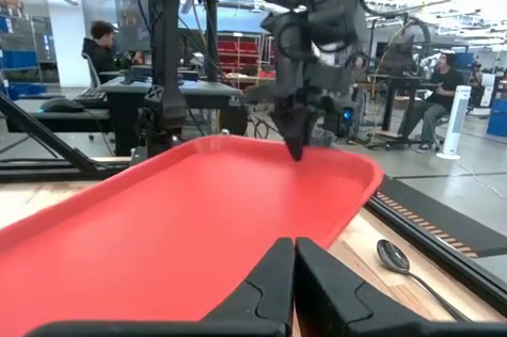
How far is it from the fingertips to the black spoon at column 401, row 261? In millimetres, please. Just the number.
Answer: 377
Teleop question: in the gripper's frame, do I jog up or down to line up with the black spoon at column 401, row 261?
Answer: down
